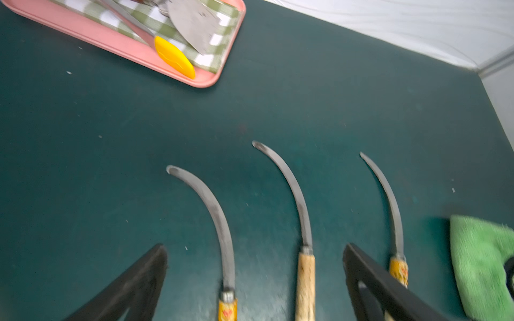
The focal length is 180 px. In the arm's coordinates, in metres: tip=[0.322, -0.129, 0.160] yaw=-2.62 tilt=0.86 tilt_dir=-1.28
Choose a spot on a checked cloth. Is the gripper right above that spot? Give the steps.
Checked cloth: at (217, 47)
Spot straight below the gripper: (224, 241)
Error right in the picture ≈ -0.030 m
Error up in the picture ≈ 0.283 m
Picture right, in the arm's axes = (cos(yaw), sin(yaw)) = (cos(-2.62), sin(-2.62)) = (-0.867, -0.498)
Picture up, in the arm's axes = (-sin(yaw), cos(yaw)) = (0.498, -0.867)
Move = error right × picture right + error up × picture up = -0.030 × (-0.867, -0.498) + 0.283 × (0.498, -0.867) = (0.167, -0.230) m
New position = tip + move = (0.322, -0.129) + (0.167, -0.230) = (0.489, -0.359) m
Distance to move = √(0.167² + (-0.230)²) = 0.284 m
Lined up (within 0.02 m)? 0.284 ≥ 0.02, so no
